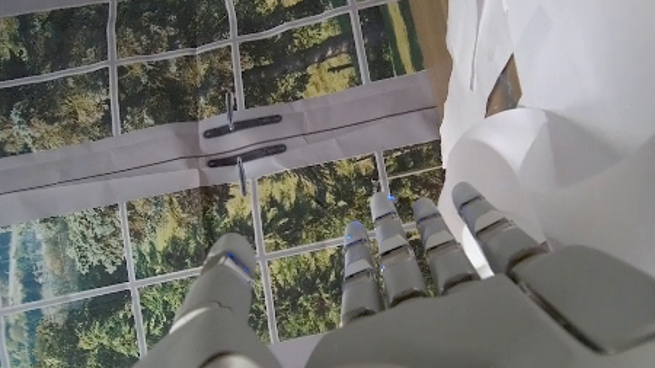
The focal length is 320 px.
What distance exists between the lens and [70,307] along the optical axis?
514mm

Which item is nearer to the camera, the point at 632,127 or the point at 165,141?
the point at 632,127

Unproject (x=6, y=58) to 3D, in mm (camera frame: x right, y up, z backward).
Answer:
(-514, 181, -617)

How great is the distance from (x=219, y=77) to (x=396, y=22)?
29.3 cm

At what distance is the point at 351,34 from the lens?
533 millimetres

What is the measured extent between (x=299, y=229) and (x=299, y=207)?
3.0 centimetres

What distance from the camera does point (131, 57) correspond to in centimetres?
59.2

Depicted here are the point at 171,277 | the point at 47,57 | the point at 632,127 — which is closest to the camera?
the point at 632,127

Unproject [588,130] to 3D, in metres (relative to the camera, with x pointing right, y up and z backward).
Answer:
(0.120, 0.023, -0.138)

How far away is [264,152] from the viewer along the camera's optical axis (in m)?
0.519

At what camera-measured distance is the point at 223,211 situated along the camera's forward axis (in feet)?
1.672

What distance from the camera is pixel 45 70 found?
60.3 centimetres

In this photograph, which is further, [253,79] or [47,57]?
[47,57]

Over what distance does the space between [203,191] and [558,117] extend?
0.473 metres

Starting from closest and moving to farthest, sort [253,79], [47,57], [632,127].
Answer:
[632,127]
[253,79]
[47,57]

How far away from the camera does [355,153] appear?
0.499m

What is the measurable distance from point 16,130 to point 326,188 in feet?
1.620

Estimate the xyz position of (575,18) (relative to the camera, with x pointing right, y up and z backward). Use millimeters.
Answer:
(106, 64, -132)

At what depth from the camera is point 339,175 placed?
496 mm

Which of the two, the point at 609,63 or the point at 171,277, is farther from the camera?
the point at 171,277

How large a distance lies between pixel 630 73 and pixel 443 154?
30.6cm

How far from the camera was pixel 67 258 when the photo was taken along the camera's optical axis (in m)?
0.526

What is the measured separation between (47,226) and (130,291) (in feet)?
0.512
